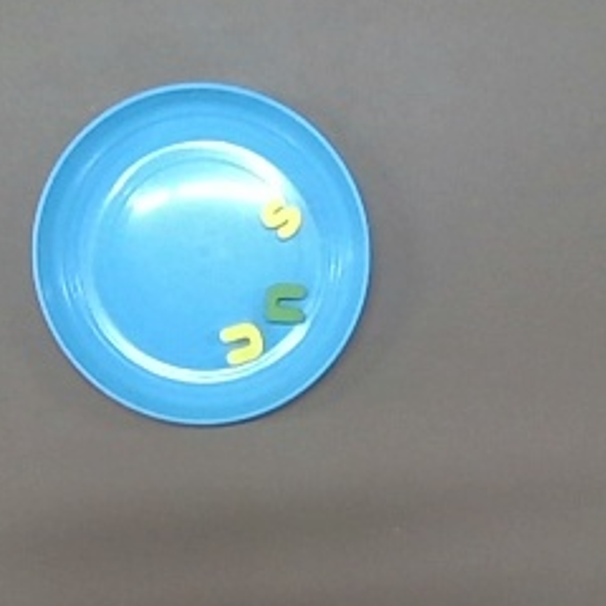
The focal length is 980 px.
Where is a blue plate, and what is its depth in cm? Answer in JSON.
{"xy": [200, 220], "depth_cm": 58.6}
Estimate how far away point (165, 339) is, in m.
0.60
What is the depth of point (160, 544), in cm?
62.4
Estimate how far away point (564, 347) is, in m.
0.61
